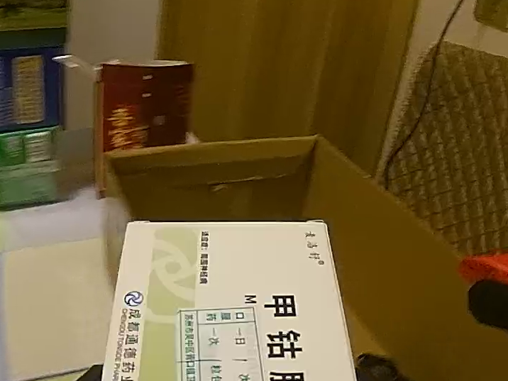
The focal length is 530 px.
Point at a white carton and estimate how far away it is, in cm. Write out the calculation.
Pixel: (235, 365)
Edges: (103, 376), (355, 379)
Span in the image = √((355 − 103)² + (379 − 376)²) = 252 px
True span ≈ 6.5 cm
Distance = focal length × true span / span in the image = 530 × 6.5 / 252 = 13.7 cm
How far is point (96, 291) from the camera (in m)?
0.470
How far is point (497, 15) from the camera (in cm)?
72.9
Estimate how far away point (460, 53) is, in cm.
77.0
